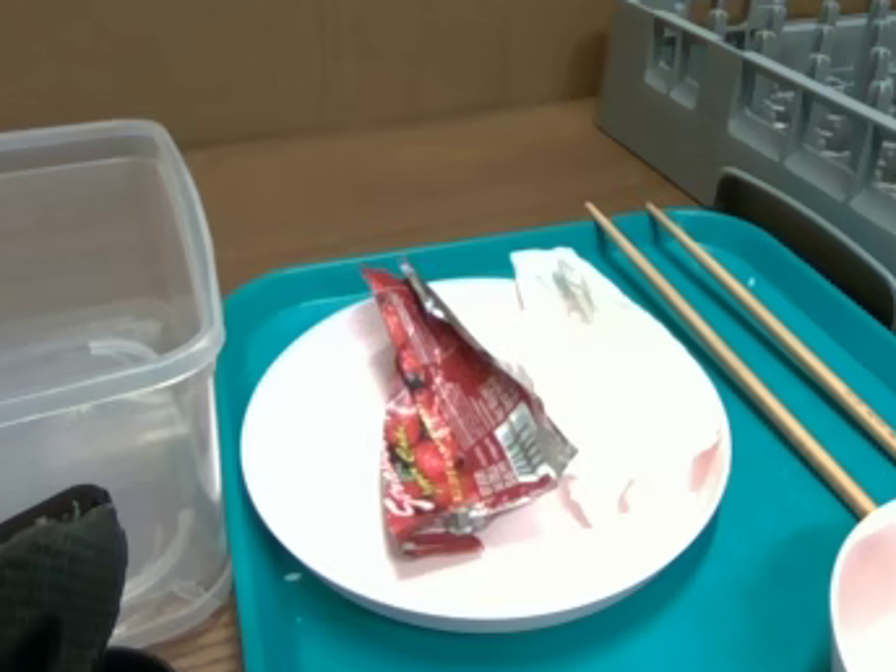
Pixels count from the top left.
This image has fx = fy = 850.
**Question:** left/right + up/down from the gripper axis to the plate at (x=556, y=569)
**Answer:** 0.9 cm right, 15.6 cm down

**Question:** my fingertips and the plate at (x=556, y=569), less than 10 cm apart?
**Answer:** no

